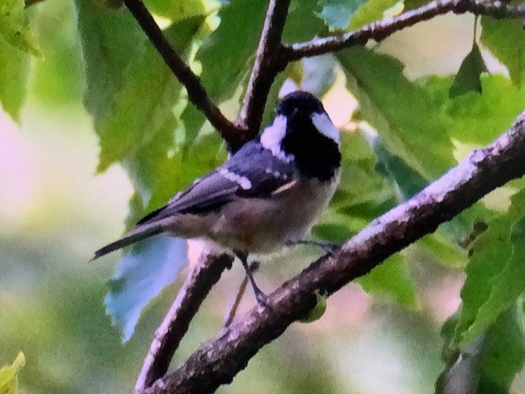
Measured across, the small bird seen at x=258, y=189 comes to 4.1 cm.
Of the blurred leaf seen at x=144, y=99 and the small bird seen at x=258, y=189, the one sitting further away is the small bird.
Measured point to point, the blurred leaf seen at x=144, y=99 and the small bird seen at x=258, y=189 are 7.0 cm apart.
